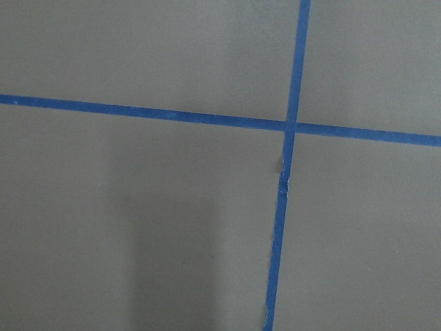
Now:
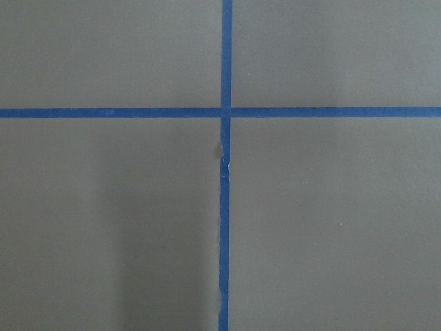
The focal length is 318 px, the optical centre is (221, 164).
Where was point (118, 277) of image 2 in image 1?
[163, 282]
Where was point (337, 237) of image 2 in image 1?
[391, 265]
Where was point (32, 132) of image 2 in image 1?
[90, 127]
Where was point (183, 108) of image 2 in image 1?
[247, 118]
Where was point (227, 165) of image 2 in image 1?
[287, 180]
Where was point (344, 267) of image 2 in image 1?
[395, 296]
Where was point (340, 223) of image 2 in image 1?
[396, 251]
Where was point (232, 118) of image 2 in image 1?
[297, 134]
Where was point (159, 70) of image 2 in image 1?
[227, 77]
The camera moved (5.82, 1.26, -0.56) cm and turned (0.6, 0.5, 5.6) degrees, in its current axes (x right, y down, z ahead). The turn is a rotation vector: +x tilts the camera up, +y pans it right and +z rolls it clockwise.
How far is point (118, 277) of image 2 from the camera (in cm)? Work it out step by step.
In image 1: (163, 282)
Lens distortion: small
With the camera's turn undone = (163, 282) rotated by (-0.6, -0.5, -5.6) degrees = (172, 291)
Parallax in x = 172 - 118 = 54 px
Pixels from centre = 172 - 221 = -49 px
Depth = (focal length * move right - pixels from centre * move ahead) / parallax = (318 * 5.82 - (-49) * (-0.56)) / 54 = (1850.76 - 27.44) / 54 = 1823.32 / 54 = 33.8 cm
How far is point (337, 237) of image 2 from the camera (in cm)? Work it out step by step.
In image 1: (391, 265)
Lens distortion: small
With the camera's turn undone = (391, 265) rotated by (-0.6, -0.5, -5.6) degrees = (397, 251)
Parallax in x = 397 - 337 = 60 px
Pixels from centre = 397 - 221 = 176 px
Depth = (focal length * move right - pixels from centre * move ahead) / parallax = (318 * 5.82 - 176 * (-0.56)) / 60 = (1850.76 - (-98.56)) / 60 = 1949.32 / 60 = 32.5 cm
